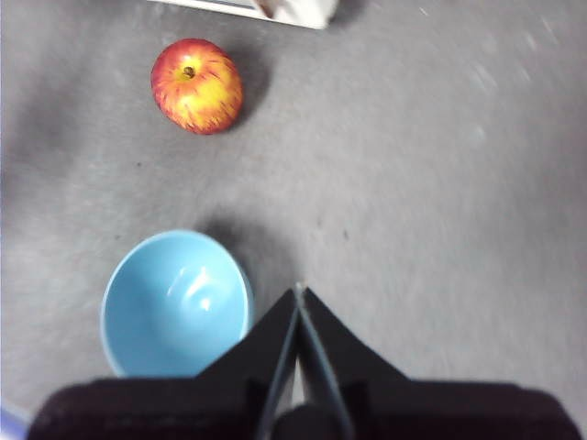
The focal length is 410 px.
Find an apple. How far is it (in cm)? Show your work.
Location: (197, 84)
Endpoints: (156, 58), (239, 113)
Apparent size = √((239 − 156)² + (113 − 58)²) = 100 px
True size ≈ 8.0 cm
Depth = focal length × true size / apparent size = 410 × 8.0 / 100 = 32.8 cm
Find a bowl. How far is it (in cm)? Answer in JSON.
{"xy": [174, 307], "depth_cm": 36.7}
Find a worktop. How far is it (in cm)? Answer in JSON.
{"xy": [441, 183], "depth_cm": 32.5}
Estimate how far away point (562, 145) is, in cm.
30.5
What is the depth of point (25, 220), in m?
0.434
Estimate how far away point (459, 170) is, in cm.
32.3
